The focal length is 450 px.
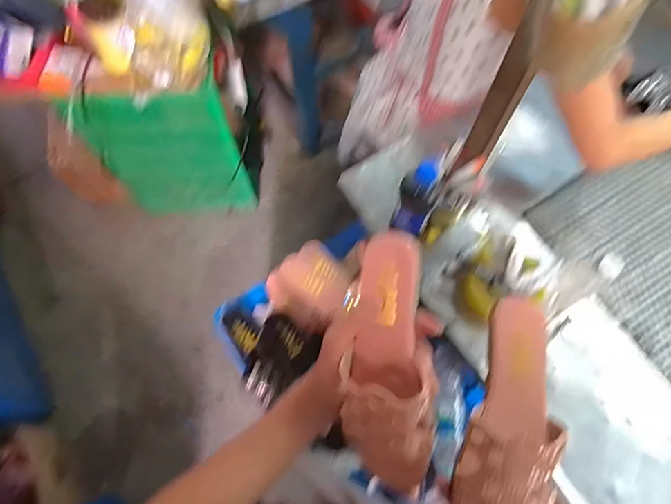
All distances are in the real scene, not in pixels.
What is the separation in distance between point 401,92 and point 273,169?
82.9 centimetres

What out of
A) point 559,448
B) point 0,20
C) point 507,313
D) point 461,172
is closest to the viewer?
point 559,448

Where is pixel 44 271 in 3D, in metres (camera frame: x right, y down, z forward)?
(-1.022, 0.067, 1.598)

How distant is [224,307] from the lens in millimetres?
891

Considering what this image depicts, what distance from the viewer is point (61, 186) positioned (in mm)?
1577

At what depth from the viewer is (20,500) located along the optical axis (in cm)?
121.4

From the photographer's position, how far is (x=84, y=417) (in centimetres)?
147.4

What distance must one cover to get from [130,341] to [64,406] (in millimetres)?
276

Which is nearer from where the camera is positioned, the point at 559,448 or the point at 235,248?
the point at 559,448

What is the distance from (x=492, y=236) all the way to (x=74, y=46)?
103.6cm

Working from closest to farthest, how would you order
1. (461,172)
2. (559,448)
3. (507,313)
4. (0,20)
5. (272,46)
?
1. (559,448)
2. (507,313)
3. (461,172)
4. (0,20)
5. (272,46)

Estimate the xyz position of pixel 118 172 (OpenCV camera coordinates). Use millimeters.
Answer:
(-649, -239, 1361)

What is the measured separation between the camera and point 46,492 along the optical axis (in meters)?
1.240

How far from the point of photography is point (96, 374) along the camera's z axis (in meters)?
1.536

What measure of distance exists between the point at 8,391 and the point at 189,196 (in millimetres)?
770

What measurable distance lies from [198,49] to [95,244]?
92.8 cm

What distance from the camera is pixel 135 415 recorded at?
1.472 m

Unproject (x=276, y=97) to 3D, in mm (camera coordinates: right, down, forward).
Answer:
(-228, -597, 1752)

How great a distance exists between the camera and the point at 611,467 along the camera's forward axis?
2.281 ft

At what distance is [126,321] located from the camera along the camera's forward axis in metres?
1.603

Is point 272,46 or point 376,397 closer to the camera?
point 376,397

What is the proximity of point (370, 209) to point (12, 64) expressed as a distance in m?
0.845

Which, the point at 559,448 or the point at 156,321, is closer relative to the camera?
the point at 559,448
